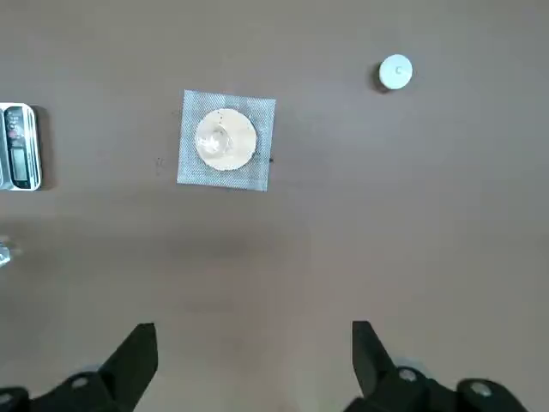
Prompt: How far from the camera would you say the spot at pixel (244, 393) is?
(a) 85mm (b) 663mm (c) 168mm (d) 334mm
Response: b

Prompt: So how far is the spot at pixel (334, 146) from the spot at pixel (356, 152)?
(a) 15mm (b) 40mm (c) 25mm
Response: b

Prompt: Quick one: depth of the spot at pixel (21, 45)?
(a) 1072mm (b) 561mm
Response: b

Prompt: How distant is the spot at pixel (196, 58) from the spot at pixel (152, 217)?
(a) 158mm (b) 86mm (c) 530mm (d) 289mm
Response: d

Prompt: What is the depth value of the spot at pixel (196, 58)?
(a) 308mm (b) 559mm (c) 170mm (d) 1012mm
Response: b

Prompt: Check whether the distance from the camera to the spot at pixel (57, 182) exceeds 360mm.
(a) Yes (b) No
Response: a

